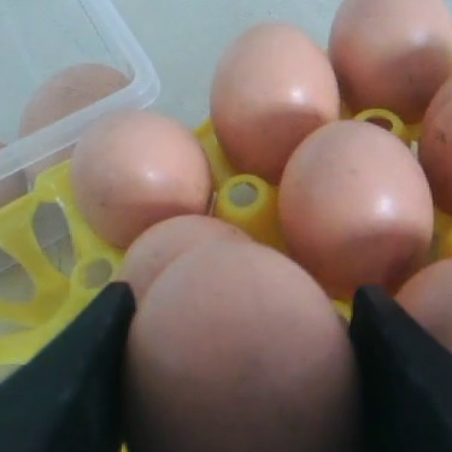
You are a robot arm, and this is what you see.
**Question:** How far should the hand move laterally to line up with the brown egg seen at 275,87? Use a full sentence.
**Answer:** Measured sideways from the fingers, the position of the brown egg seen at 275,87 is 1.0 cm to the right.

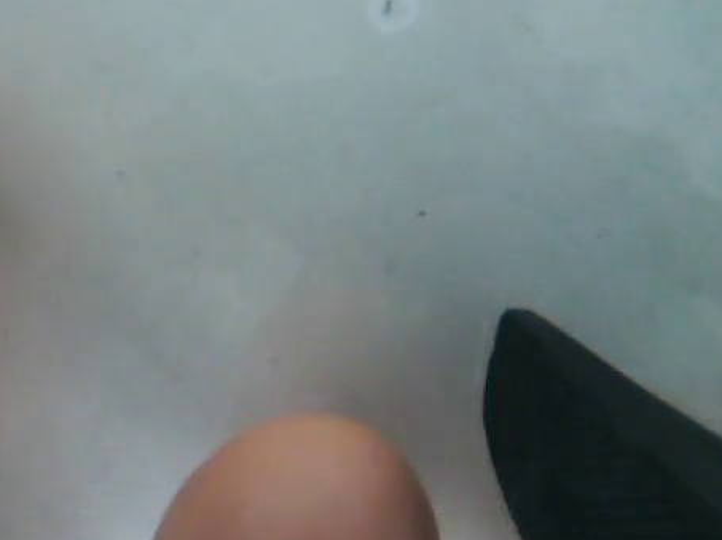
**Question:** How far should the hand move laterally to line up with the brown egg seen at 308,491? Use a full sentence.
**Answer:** Measured sideways from the fingers, the position of the brown egg seen at 308,491 is 0.8 cm to the right.

